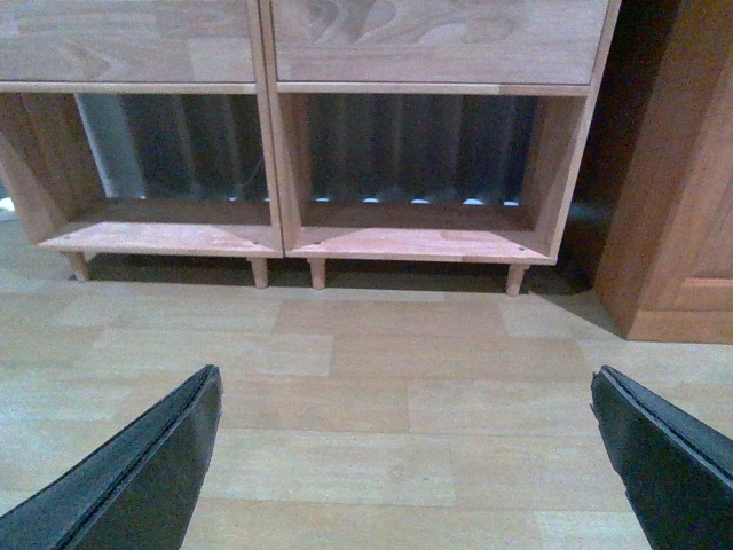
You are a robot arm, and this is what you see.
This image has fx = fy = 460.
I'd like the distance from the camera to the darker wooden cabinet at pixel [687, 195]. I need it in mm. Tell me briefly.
The camera is separated from the darker wooden cabinet at pixel [687, 195] by 762 mm.

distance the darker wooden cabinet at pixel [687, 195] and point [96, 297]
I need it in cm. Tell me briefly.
The darker wooden cabinet at pixel [687, 195] and point [96, 297] sit about 123.4 cm from each other.

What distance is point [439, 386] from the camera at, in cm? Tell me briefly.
Measured from the camera, point [439, 386] is 84.7 cm away.

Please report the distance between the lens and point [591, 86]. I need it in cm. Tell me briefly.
From where the picture was taken, point [591, 86] is about 77.8 cm away.

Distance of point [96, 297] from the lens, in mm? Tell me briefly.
The depth of point [96, 297] is 1071 mm.

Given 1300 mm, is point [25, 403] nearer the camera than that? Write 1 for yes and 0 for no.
1

